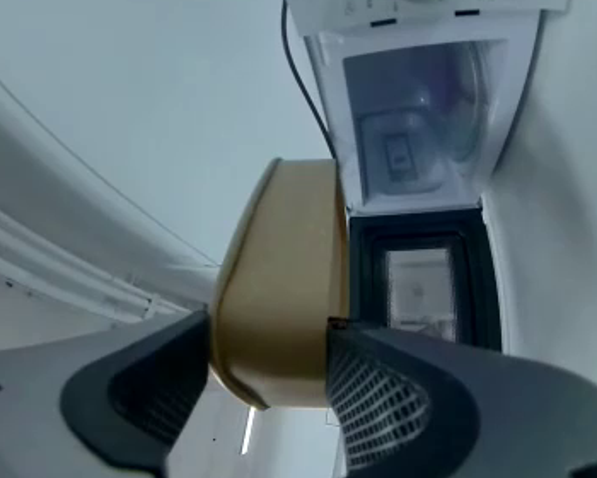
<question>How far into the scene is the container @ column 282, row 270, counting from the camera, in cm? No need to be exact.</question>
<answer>11</answer>
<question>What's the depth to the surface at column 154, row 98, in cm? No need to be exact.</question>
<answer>68</answer>
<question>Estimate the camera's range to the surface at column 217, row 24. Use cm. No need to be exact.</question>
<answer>47</answer>
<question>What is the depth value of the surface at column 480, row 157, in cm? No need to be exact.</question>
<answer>38</answer>
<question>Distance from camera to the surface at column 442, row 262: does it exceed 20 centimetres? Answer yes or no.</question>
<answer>yes</answer>
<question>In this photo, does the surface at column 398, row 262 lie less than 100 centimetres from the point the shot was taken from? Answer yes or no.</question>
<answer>yes</answer>
